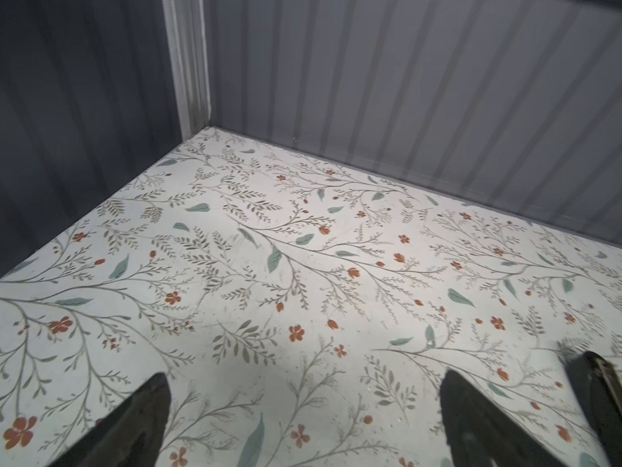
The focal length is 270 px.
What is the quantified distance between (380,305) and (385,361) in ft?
0.196

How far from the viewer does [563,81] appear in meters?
0.401

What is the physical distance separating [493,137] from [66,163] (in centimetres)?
63.9

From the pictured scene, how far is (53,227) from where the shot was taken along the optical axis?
0.345 m

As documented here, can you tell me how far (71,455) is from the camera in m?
0.061

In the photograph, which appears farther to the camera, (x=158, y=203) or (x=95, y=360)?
(x=158, y=203)

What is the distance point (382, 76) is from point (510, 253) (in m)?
0.328

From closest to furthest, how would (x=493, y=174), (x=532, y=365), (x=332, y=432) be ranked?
(x=332, y=432) → (x=532, y=365) → (x=493, y=174)

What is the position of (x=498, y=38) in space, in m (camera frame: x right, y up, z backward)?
(0.265, 0.258, -0.391)

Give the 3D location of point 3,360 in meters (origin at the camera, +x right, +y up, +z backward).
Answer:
(-0.244, -0.094, -0.210)

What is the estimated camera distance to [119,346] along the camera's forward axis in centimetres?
23.3

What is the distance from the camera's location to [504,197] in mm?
524

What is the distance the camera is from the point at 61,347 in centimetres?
22.4

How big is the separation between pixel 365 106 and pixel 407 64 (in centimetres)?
8.6

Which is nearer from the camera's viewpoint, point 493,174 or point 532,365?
point 532,365

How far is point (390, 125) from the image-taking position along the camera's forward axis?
49.8 centimetres

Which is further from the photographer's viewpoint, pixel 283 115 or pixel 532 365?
pixel 283 115

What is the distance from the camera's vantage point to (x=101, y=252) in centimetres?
29.3

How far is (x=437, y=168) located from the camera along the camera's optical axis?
523mm

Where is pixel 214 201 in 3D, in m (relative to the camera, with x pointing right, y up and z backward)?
(-0.137, 0.042, -0.382)

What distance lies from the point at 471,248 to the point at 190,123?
55.9 cm

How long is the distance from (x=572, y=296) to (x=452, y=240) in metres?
0.160

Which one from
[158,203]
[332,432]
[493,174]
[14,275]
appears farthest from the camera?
[493,174]
